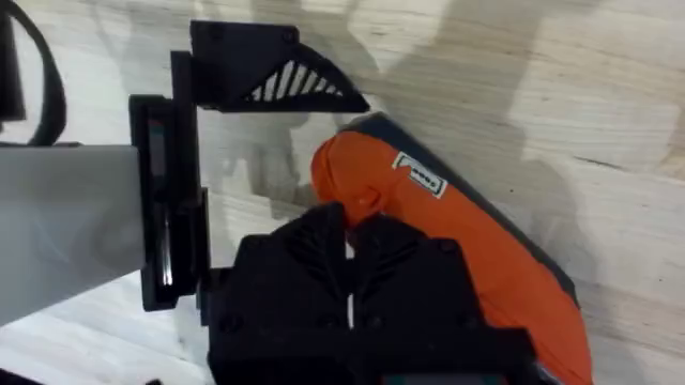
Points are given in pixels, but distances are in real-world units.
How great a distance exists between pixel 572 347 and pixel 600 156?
4.97 inches

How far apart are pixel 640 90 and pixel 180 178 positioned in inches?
10.78

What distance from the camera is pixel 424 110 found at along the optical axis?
281mm

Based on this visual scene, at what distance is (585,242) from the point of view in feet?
0.94

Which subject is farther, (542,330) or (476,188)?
(476,188)

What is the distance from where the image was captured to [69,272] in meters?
0.14

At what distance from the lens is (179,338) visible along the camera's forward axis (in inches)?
16.98

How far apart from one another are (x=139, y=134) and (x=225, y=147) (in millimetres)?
159

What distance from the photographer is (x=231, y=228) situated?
360mm

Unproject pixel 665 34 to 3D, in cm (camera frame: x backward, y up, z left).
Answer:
(-23.2, 9.0, -18.8)

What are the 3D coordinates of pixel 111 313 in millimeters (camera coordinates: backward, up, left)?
(-443, -144, 266)

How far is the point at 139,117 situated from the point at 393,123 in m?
0.17

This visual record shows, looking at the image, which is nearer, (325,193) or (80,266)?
(80,266)

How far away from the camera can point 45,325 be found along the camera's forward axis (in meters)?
0.48

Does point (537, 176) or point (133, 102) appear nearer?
point (133, 102)

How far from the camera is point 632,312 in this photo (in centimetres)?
29.8

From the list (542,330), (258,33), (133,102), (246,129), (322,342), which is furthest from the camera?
(246,129)

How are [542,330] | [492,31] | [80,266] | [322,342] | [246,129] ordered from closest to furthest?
1. [322,342]
2. [80,266]
3. [542,330]
4. [492,31]
5. [246,129]

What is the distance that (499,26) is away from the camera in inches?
9.88

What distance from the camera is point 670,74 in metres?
0.24

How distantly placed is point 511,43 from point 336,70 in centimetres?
11.9

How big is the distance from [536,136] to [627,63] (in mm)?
66

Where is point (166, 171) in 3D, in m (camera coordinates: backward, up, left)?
(-0.176, 0.007, 0.081)
